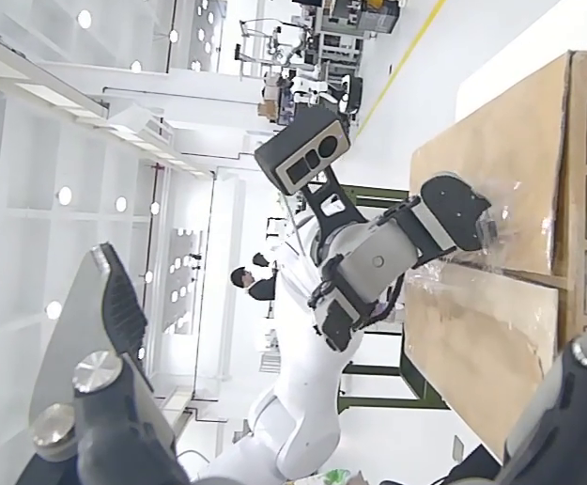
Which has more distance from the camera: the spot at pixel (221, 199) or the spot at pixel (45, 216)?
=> spot at pixel (221, 199)
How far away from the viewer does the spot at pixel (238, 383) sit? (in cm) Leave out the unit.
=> 638
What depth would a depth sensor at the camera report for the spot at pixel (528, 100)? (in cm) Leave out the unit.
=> 24
